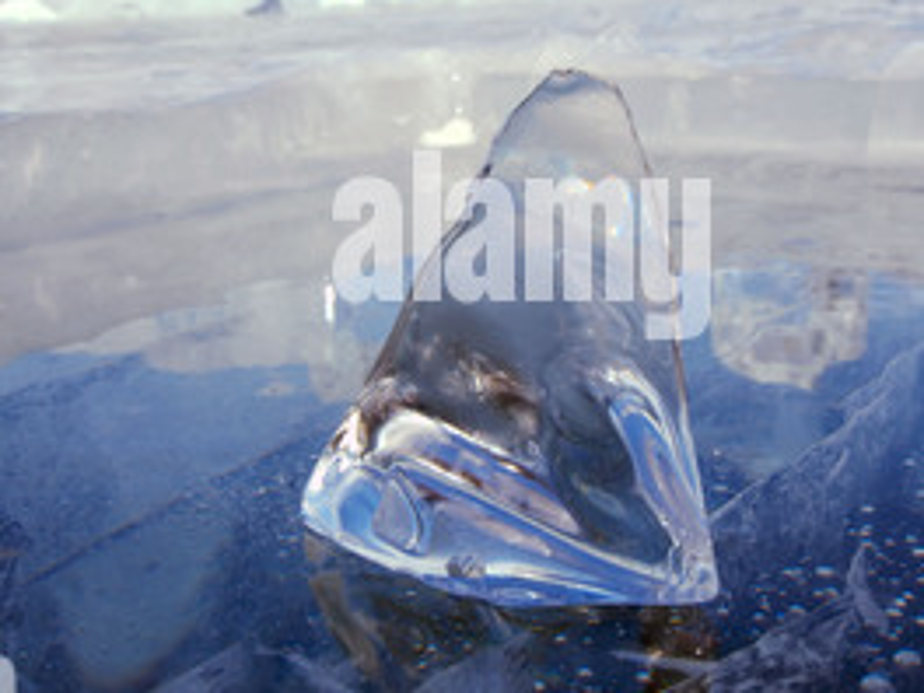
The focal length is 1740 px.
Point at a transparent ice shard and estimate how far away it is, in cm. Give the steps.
Location: (530, 386)
Endpoints: (495, 596), (579, 78)
Apparent span = sqrt((579 - 495)^2 + (596 - 78)^2) = 525 px
Actual span ≈ 24.0 cm
Depth = focal length * actual span / apparent span = 1740 * 24.0 / 525 = 79.5 cm
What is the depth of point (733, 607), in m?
0.74
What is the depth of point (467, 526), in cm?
76.4
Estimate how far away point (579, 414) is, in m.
0.80
